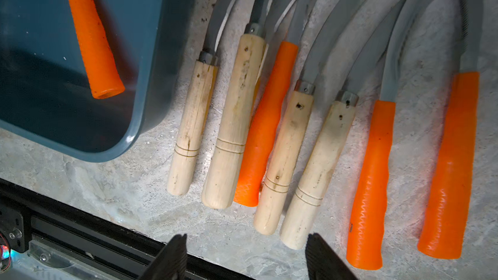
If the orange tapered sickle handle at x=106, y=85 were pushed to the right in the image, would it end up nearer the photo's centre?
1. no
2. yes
2.
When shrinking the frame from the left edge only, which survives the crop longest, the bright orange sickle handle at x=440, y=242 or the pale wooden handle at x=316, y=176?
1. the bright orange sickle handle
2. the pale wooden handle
1.
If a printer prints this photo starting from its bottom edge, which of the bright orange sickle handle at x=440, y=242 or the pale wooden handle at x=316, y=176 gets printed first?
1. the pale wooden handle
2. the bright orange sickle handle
2.
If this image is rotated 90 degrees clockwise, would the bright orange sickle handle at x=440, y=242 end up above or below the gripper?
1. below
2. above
1.
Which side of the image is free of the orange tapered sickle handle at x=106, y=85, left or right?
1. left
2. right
2.
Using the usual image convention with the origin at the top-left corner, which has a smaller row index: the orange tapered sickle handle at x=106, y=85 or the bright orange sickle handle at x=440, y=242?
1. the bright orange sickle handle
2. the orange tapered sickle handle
2.
